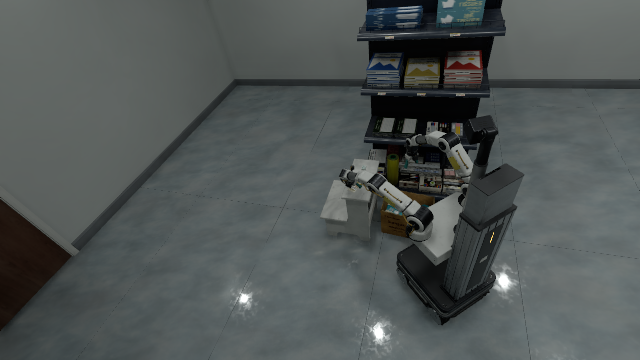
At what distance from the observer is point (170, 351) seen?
6.602 ft

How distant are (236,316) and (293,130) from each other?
84.61 inches

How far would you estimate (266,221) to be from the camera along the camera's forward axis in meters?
2.687

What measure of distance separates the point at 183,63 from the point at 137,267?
94.42 inches

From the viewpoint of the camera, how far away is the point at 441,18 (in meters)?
1.712

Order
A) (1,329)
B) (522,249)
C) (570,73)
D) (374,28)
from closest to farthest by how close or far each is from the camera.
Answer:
(374,28)
(522,249)
(1,329)
(570,73)

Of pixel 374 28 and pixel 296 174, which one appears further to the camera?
pixel 296 174

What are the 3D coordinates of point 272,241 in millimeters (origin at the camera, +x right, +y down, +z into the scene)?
(-384, 498, 2523)

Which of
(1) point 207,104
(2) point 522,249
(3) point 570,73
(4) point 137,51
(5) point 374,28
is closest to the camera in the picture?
(5) point 374,28

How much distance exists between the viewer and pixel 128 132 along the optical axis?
311.3cm

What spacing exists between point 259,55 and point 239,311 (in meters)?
3.387

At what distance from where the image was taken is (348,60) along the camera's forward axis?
395.3cm

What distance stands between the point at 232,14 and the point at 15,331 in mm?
3809

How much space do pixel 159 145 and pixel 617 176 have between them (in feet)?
14.092

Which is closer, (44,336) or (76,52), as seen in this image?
(44,336)

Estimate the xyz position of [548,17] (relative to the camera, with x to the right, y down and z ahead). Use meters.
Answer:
(2.232, -1.587, 3.046)

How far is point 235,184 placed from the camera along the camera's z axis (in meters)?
3.096

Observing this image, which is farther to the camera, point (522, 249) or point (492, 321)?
point (522, 249)

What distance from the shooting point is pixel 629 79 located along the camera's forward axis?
3204 mm

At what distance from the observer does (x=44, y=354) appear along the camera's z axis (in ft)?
6.970

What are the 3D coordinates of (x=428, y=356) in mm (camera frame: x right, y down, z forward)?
(618, 1005, 1775)

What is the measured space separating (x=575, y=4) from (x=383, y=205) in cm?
272.0

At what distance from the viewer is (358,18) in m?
3.568
